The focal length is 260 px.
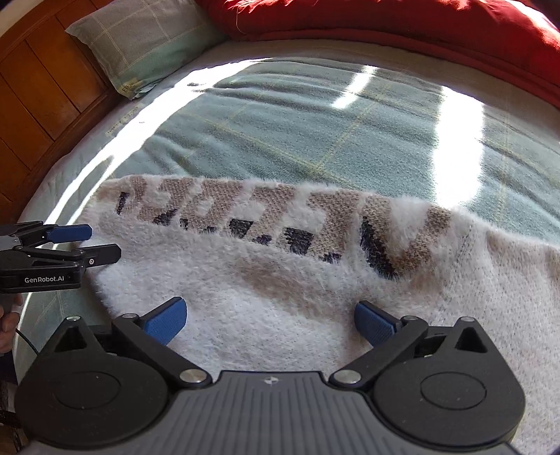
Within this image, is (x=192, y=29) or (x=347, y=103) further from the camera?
(x=192, y=29)

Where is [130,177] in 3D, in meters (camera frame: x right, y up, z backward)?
(-0.175, 0.079, -0.285)

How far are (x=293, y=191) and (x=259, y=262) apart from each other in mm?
64

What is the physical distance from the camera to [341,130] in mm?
241

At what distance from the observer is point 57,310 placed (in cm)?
22.8

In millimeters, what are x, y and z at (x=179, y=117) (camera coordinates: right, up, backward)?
(-150, 202, -375)

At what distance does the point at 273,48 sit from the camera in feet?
1.530

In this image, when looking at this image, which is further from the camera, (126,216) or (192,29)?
(192,29)

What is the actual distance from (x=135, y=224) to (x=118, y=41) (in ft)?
2.215

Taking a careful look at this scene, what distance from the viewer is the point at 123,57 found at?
1.718 ft

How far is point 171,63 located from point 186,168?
0.598 meters

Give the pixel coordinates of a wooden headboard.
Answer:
(42, 87)

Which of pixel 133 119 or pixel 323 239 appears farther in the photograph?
pixel 133 119

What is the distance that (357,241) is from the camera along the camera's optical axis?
0.162 meters

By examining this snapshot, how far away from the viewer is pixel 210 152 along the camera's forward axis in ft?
0.931

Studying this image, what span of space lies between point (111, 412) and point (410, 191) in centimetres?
21.6

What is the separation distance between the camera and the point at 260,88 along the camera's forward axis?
0.347m

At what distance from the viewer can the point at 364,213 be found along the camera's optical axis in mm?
168
